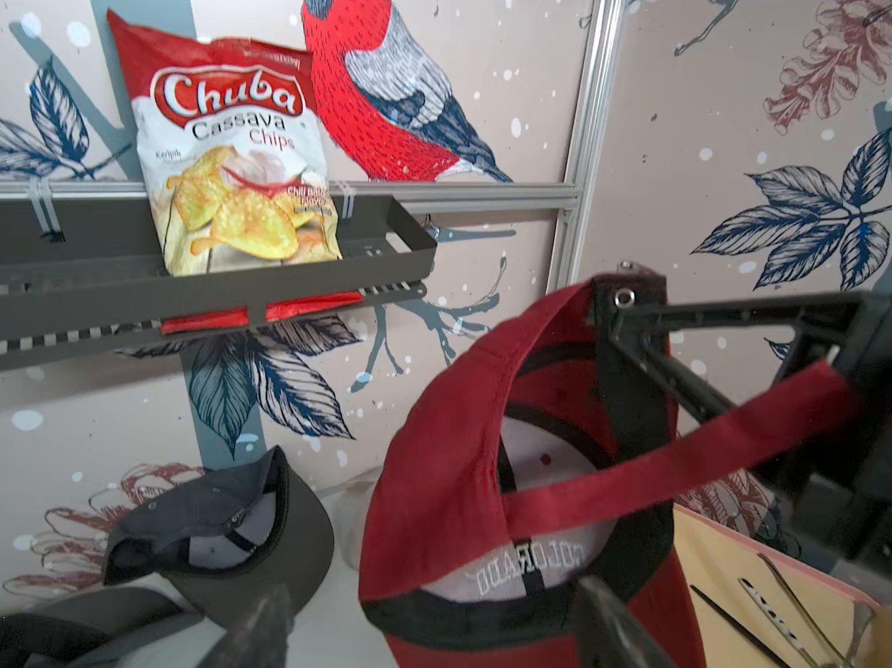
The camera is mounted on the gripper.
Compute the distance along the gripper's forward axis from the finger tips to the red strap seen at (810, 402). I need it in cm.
4.7 centimeters.

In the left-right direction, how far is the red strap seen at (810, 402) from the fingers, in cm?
Right 11.8 centimeters.

